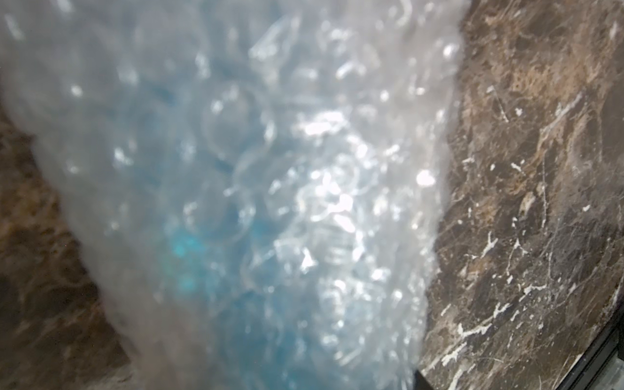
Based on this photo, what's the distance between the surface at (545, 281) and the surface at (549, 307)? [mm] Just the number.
26
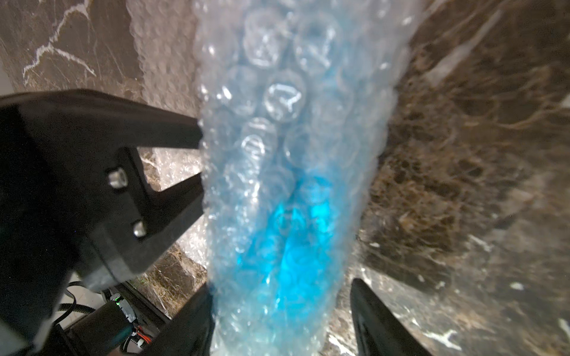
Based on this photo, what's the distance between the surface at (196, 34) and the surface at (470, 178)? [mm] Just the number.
151
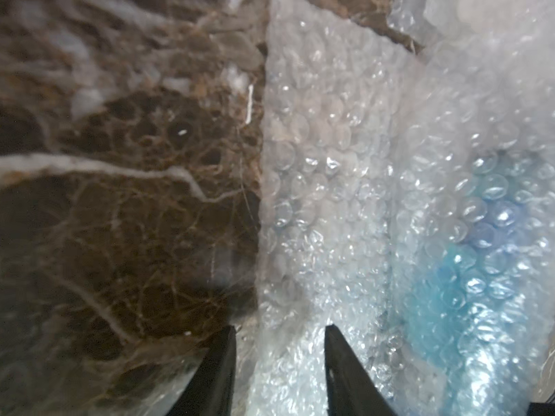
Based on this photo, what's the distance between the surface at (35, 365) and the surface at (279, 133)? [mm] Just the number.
104
